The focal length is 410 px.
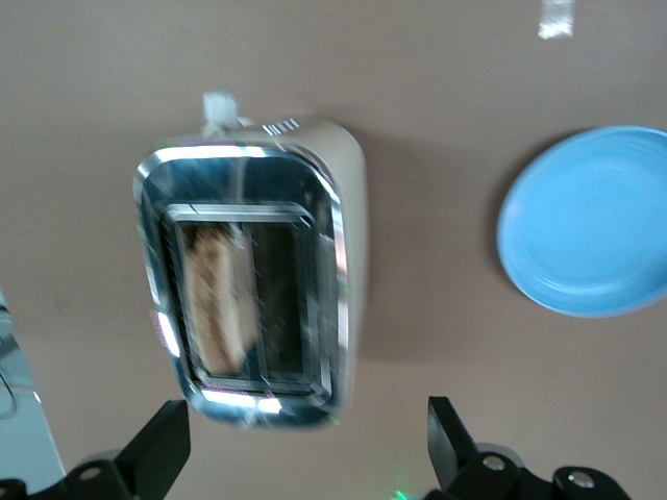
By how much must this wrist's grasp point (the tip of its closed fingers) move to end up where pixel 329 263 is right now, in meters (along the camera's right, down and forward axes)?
(0.006, -0.056, 0.120)

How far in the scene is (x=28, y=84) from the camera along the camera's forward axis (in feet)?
1.480

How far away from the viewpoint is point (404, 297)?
48.8 centimetres

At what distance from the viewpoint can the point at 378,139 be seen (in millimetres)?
421

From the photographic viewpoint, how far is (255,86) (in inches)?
16.47

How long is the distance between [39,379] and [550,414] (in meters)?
0.760

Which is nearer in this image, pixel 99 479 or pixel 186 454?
pixel 99 479

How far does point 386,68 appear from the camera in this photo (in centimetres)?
39.5

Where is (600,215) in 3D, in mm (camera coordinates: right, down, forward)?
(271, -40, 411)

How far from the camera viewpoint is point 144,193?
28.2cm

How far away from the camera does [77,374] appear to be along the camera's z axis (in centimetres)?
61.8

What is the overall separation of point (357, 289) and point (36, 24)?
17.24 inches

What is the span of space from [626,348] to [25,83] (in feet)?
2.484

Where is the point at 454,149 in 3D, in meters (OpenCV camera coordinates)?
(0.122, -0.108, 0.415)

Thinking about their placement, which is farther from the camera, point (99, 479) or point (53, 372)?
point (53, 372)

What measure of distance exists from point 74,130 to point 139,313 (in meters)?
0.243

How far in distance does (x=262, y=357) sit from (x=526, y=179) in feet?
0.994

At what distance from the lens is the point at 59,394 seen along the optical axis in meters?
0.640

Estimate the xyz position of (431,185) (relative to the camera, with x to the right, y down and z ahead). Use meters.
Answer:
(0.102, -0.073, 0.432)

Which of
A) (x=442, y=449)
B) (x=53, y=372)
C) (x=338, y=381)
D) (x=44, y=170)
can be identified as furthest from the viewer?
(x=53, y=372)

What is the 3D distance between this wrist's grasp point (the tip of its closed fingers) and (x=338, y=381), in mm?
168

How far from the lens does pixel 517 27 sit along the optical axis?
1.201 feet

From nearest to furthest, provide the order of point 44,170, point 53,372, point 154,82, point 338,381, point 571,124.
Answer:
point 338,381
point 571,124
point 154,82
point 44,170
point 53,372

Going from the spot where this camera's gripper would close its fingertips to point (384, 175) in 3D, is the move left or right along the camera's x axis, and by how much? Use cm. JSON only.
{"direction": "right", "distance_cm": 6.1}

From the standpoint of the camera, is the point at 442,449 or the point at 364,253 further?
the point at 364,253

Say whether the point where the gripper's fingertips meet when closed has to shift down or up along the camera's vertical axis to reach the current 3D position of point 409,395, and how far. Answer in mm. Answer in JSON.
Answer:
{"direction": "down", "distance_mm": 128}

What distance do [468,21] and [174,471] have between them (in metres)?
0.411
